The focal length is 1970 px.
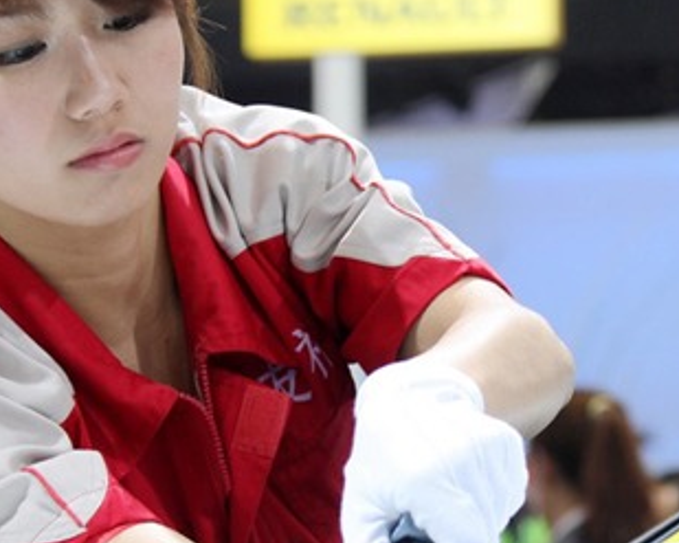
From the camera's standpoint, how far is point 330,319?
1478 mm

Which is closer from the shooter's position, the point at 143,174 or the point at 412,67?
the point at 143,174

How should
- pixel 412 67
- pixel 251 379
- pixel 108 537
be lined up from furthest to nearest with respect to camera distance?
pixel 412 67
pixel 251 379
pixel 108 537

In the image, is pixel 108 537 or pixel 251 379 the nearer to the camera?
pixel 108 537

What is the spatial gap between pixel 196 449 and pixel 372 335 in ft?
0.54

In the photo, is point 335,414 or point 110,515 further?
point 335,414

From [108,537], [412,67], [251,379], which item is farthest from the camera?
[412,67]

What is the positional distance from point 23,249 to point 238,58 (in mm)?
5493

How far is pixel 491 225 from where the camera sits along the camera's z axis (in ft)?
24.0

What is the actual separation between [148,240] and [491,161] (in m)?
6.05

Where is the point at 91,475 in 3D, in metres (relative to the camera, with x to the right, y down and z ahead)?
(-0.15, 0.13, 1.20)

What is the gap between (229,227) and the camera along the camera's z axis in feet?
4.66

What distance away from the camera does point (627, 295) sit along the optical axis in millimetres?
7662

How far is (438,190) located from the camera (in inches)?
291

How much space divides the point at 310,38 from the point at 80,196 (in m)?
3.63

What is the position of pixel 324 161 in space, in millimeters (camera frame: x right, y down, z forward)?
(-11, -80, 1440)

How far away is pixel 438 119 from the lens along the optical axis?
1046cm

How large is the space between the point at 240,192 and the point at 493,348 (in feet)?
0.74

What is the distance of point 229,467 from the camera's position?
137 cm

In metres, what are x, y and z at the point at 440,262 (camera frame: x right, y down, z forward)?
(0.07, -0.01, 1.42)

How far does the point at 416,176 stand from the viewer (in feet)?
24.6

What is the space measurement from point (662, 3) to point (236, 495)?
7.54 m

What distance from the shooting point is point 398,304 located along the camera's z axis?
1.42m
